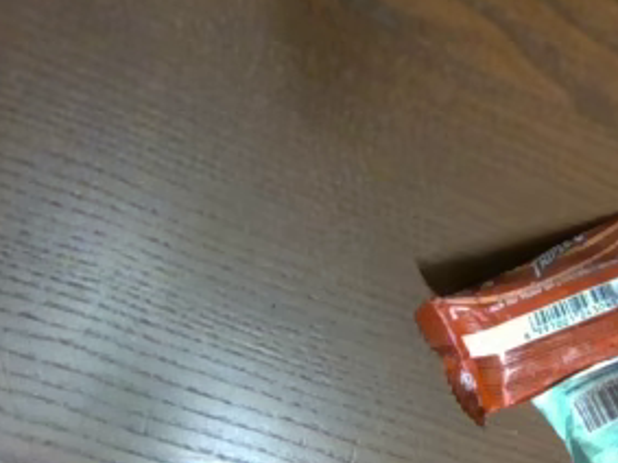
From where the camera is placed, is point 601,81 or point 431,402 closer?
point 601,81

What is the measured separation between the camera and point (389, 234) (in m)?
0.241

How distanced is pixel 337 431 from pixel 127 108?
0.129 m

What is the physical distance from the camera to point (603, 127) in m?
0.233

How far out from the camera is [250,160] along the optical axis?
235mm

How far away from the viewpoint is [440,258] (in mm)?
243

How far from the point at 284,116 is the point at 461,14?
0.064 m

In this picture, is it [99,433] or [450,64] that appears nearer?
[450,64]

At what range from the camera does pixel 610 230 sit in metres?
0.235

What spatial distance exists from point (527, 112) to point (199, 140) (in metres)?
0.106

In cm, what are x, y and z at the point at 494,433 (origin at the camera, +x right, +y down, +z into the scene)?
(7.1, 7.7, 26.0)

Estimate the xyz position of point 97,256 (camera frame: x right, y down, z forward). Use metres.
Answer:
(-0.065, 0.009, 0.241)

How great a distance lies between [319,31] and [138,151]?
0.066 meters

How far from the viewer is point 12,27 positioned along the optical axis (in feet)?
0.738

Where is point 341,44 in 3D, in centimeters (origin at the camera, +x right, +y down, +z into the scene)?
(1.1, -5.7, 22.7)

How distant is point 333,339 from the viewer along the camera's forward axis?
0.249 meters

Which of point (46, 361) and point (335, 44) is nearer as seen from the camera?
point (335, 44)

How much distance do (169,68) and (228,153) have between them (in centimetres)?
2.9

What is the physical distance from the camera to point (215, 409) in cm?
25.4

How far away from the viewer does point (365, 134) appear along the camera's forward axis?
0.233 meters

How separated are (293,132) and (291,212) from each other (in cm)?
2.6
